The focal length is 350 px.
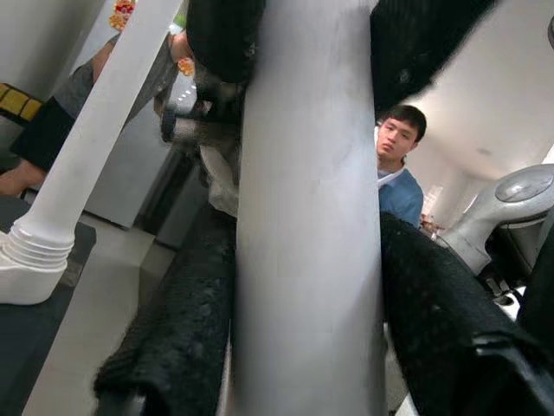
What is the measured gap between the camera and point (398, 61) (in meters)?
0.080

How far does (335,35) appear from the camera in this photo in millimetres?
86

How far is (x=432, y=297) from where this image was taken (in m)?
0.062

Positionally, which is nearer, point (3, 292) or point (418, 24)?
point (418, 24)

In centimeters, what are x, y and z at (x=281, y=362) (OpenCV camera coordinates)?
(0.0, 3.2, 7.2)

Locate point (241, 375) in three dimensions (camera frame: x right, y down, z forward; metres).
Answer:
(-0.008, 0.035, 0.073)

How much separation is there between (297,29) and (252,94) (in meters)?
0.019

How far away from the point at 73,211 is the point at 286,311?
0.338 metres

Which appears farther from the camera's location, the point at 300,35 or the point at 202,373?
the point at 300,35

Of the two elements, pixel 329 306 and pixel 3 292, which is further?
pixel 3 292

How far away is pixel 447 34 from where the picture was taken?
0.071m

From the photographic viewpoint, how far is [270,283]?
0.250ft

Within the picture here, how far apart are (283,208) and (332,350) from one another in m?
0.031

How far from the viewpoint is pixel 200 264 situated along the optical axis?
7.1 centimetres

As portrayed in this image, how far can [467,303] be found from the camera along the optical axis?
5.9cm

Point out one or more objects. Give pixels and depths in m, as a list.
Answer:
- leg (306, 217): 0.078 m

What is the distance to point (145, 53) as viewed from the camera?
0.353 m
